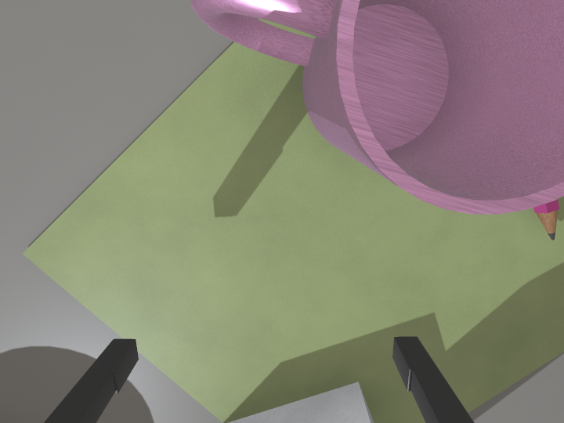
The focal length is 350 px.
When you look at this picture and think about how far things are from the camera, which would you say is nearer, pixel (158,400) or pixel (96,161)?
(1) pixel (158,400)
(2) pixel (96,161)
(2) pixel (96,161)

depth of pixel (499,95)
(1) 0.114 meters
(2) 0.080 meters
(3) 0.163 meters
(1) 0.114 meters

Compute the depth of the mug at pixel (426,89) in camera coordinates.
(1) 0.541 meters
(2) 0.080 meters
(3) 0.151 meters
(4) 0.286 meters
(3) 0.151 meters

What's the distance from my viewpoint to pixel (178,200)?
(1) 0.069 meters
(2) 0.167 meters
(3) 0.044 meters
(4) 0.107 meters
(2) 0.167 meters

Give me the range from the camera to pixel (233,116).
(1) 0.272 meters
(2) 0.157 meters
(2) 0.157 meters

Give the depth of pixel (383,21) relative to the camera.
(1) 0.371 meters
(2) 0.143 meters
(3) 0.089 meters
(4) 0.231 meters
(2) 0.143 meters

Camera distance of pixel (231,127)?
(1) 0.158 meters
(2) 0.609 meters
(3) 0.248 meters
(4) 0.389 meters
(1) 0.158 meters

